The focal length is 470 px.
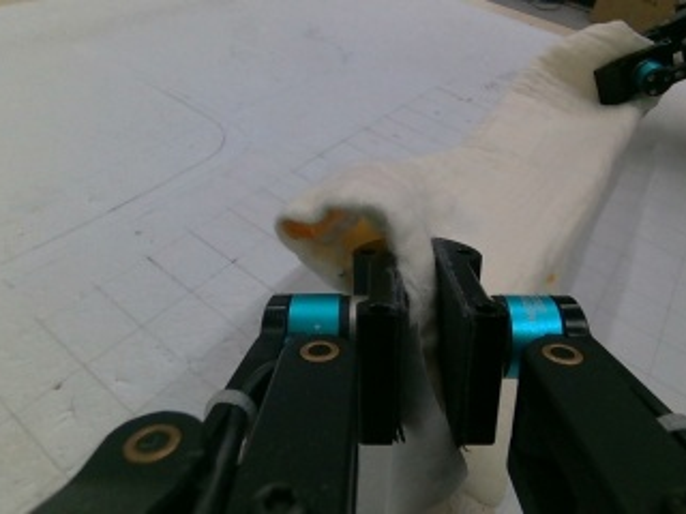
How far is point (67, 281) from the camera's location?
0.17 meters

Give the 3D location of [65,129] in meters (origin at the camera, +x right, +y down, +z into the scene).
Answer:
(-0.134, -0.062, 0.231)

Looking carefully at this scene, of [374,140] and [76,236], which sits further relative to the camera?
[374,140]

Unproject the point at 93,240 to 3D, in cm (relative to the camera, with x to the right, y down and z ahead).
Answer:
(-9.4, -0.6, 18.1)

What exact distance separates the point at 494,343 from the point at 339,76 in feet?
0.86

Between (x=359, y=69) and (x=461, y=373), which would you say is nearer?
(x=461, y=373)

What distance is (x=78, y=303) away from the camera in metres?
0.16

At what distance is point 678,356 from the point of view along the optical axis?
16.6 centimetres

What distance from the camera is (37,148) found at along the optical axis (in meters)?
0.22

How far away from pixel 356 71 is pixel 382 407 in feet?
0.89

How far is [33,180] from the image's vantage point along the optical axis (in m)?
0.20

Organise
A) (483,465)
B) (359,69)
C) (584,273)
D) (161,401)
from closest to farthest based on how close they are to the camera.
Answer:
1. (483,465)
2. (161,401)
3. (584,273)
4. (359,69)

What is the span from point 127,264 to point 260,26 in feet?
0.81

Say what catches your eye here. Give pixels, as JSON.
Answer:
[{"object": "cloth", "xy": [511, 202]}]

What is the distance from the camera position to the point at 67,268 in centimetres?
17.0

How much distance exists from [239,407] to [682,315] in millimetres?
191

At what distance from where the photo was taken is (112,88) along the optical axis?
10.37 inches

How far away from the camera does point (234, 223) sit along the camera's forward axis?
19.5 centimetres
